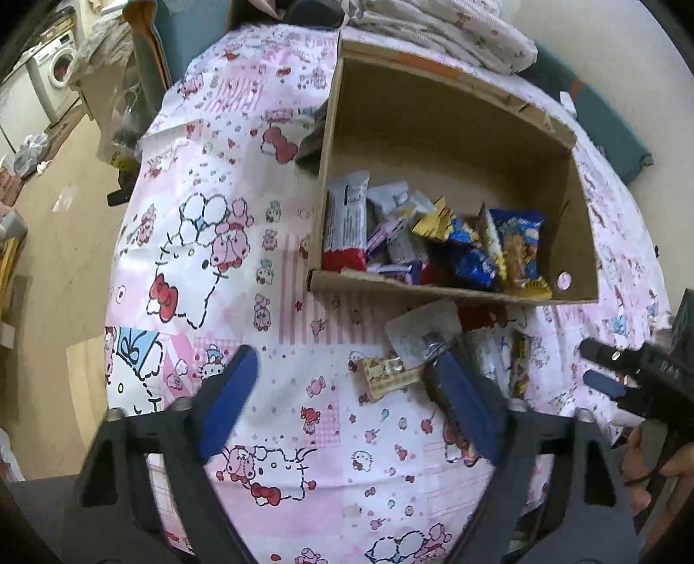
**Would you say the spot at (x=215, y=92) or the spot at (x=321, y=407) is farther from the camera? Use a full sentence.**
Between the spot at (x=215, y=92) and the spot at (x=321, y=407), the greater distance from the camera belongs to the spot at (x=215, y=92).

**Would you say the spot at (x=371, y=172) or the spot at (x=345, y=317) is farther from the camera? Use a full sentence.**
Between the spot at (x=371, y=172) and the spot at (x=345, y=317), the greater distance from the camera belongs to the spot at (x=371, y=172).

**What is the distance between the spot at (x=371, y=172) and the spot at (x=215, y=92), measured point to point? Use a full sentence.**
Taking depth into account, the spot at (x=371, y=172) and the spot at (x=215, y=92) are 314 mm apart.

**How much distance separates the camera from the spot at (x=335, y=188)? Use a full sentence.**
The image puts the spot at (x=335, y=188) at a depth of 234 mm.

